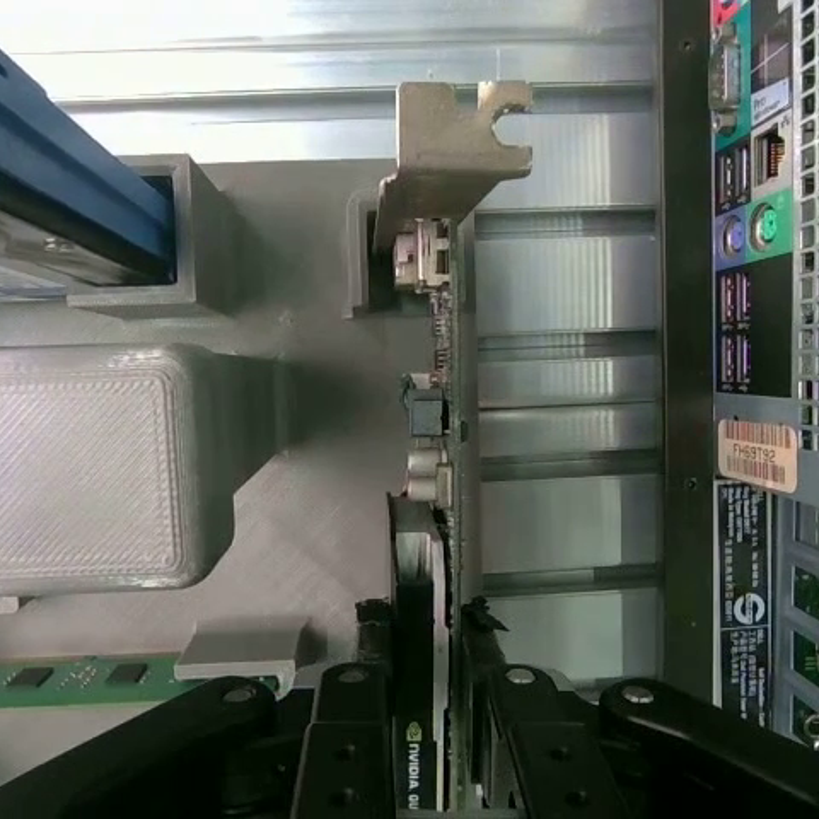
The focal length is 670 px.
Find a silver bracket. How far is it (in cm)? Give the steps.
Position in the image: (451, 154)
Opposite edges: (398, 167), (529, 167)
Size in the image = 529 - 398 = 131 px
Actual size ≈ 2.1 cm
Depth = focal length × actual size / size in the image = 670 × 2.1 / 131 = 10.7 cm
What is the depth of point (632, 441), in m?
0.226
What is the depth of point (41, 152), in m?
0.107
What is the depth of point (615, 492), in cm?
22.7
